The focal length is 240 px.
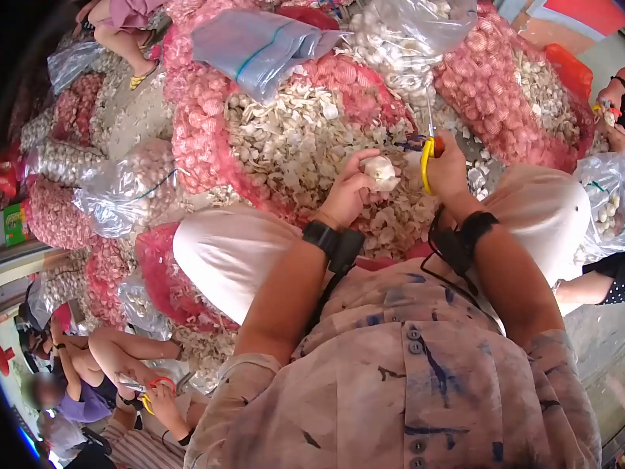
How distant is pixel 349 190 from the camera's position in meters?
0.355

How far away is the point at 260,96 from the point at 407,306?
20.49 inches

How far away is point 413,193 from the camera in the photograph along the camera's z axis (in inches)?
23.59

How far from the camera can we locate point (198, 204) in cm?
87.7

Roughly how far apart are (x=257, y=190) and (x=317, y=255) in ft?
1.346

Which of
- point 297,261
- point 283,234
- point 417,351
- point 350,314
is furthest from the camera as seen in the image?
point 283,234

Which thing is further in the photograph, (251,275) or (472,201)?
(251,275)

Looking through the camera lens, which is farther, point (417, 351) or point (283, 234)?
point (283, 234)

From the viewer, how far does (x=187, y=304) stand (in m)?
0.842

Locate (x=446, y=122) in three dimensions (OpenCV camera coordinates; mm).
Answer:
(421, -375, 637)

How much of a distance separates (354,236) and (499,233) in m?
0.217

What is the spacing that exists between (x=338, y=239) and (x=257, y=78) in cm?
39.8

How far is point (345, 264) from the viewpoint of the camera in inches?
14.28

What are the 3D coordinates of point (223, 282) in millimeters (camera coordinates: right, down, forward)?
(-144, 74, 364)

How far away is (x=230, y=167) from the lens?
0.622m

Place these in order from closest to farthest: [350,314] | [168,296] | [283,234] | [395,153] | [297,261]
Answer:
[350,314] < [297,261] < [283,234] < [395,153] < [168,296]

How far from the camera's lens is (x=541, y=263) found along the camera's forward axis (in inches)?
9.10

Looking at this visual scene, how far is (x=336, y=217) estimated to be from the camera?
1.226 ft

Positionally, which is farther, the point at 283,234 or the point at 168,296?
the point at 168,296

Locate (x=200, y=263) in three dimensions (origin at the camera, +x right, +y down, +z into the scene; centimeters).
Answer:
(-18.6, 4.4, 36.6)

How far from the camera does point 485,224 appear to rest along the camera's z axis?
27.4 centimetres

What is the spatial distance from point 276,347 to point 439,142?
424mm

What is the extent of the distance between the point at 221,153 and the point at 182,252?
340 millimetres
